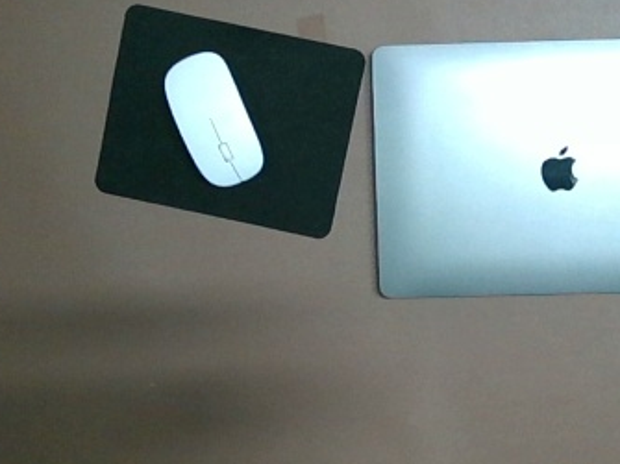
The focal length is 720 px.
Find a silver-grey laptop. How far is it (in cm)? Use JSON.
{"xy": [545, 165], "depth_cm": 59.8}
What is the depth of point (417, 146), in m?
0.600
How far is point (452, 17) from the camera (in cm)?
59.5
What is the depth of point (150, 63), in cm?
60.3
